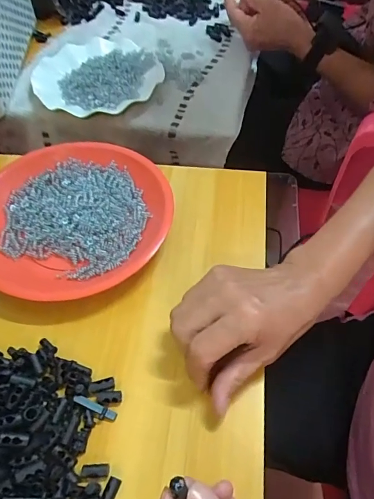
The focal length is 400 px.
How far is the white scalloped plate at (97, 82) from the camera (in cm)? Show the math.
Edge pixels: (30, 84), (165, 71)
Physical size ≈ 20.4 cm
Size in pixels = √((165 - 30)² + (84 - 71)²) = 136 px
Depth = focal length · physical size / size in pixels = 400 · 20.4 / 136 = 60.0 cm
